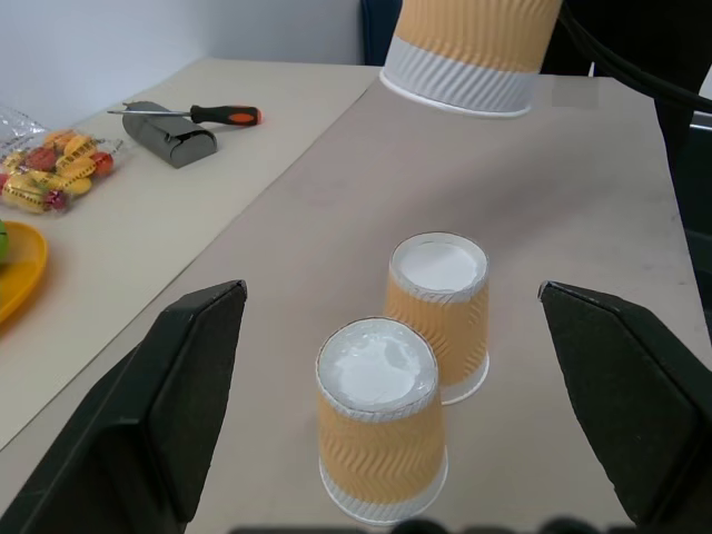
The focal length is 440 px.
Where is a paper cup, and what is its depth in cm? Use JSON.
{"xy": [382, 431], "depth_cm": 17.1}
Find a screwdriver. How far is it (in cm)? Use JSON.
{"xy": [236, 116], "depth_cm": 58.1}
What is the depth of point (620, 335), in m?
0.074
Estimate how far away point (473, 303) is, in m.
0.224
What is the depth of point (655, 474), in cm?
6.5
